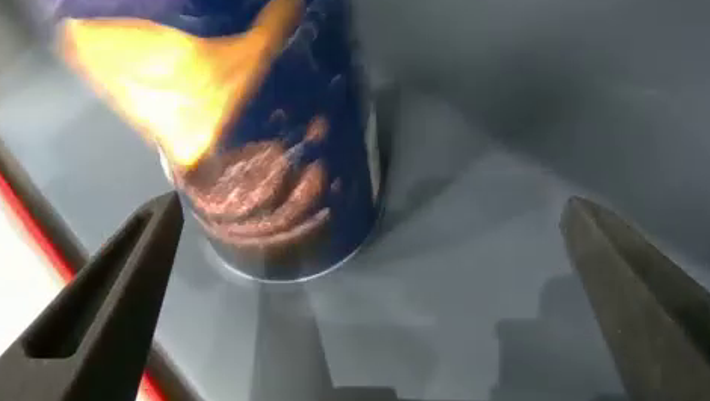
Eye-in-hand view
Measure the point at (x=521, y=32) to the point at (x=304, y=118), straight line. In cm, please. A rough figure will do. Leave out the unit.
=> 13
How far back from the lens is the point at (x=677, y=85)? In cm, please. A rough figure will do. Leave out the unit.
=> 19
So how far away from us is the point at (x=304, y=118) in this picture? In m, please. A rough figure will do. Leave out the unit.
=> 0.12
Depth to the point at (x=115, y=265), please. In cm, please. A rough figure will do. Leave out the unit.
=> 10
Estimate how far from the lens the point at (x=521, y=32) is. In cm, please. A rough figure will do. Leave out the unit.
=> 21
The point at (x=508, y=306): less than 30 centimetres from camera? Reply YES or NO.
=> YES
